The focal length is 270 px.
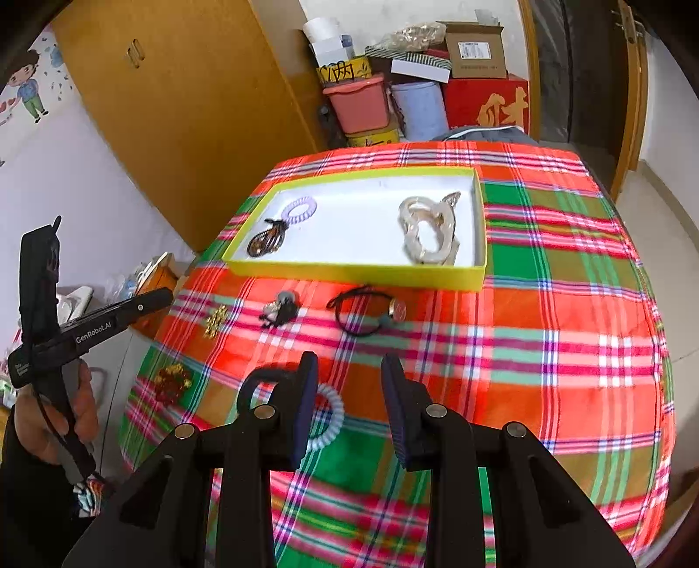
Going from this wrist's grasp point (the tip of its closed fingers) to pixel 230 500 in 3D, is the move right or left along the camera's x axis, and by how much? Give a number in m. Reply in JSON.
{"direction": "left", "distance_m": 0.028}

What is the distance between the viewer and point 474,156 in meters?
0.329

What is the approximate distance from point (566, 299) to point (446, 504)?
0.715ft

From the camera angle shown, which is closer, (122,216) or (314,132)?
(314,132)

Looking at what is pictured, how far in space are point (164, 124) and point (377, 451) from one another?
1.055 meters

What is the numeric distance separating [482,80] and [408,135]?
420 millimetres

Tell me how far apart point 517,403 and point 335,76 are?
3.428 feet

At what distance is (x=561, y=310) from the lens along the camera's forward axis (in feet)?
0.568

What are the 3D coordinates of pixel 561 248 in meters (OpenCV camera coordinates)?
(0.215, -0.045, 0.205)

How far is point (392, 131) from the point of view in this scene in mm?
891

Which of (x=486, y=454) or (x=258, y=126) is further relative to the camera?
(x=258, y=126)

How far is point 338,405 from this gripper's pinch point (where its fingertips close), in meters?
0.072

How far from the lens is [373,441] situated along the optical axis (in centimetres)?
16.8

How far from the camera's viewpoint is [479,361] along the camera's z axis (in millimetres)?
178

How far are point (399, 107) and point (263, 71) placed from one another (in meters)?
0.555

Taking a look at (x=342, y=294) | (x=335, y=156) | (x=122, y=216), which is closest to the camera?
(x=342, y=294)

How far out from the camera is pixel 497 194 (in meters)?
0.272

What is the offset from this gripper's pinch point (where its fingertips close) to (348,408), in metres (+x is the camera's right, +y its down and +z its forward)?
(0.000, 0.049, 0.059)

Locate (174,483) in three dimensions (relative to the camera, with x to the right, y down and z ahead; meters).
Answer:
(-0.044, 0.048, 0.045)

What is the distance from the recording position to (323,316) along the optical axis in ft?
0.805

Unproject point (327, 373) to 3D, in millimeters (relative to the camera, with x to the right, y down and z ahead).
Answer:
(-16, 64, 211)

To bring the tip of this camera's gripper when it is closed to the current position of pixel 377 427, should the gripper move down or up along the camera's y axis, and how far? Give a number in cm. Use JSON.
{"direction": "down", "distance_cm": 5.9}

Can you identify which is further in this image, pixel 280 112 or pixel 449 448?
pixel 280 112

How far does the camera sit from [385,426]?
17.3 cm

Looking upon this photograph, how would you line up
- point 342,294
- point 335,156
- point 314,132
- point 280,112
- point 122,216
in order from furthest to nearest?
point 122,216 > point 314,132 > point 280,112 > point 335,156 > point 342,294

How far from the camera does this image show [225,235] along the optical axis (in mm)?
391

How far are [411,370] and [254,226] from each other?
274 millimetres
